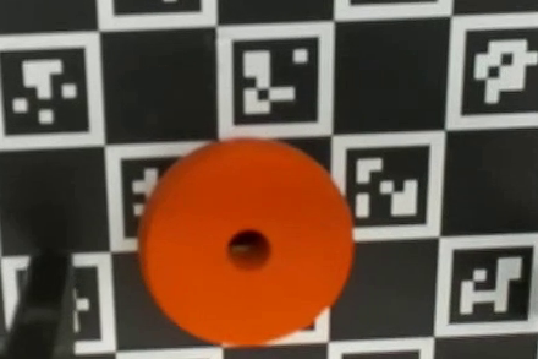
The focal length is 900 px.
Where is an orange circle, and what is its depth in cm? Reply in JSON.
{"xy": [245, 227], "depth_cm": 15.0}
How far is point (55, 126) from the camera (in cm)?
15.4
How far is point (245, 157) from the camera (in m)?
0.148
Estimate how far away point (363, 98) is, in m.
0.154
